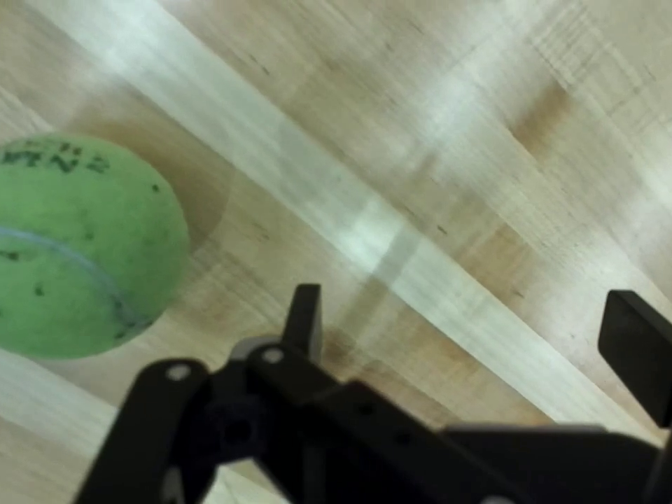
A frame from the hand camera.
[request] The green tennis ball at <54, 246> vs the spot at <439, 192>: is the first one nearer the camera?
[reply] yes
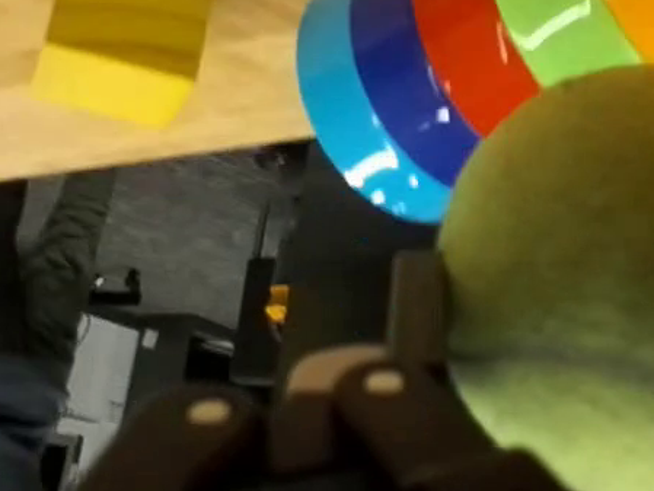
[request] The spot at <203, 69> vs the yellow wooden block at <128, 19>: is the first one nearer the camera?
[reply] no
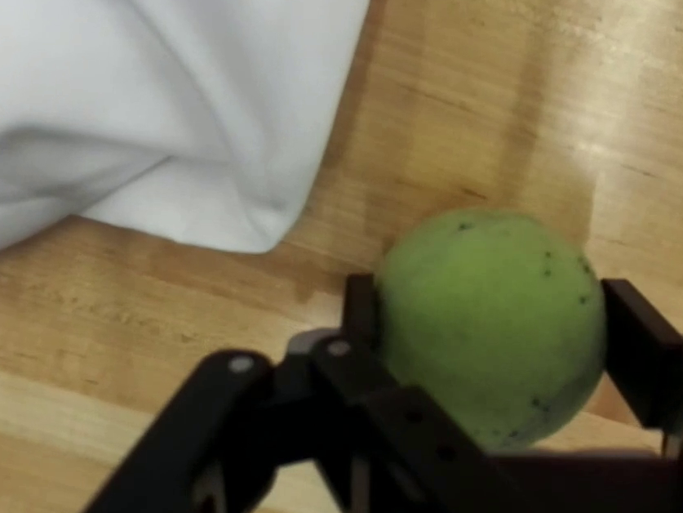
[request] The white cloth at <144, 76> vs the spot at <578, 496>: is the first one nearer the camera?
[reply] no
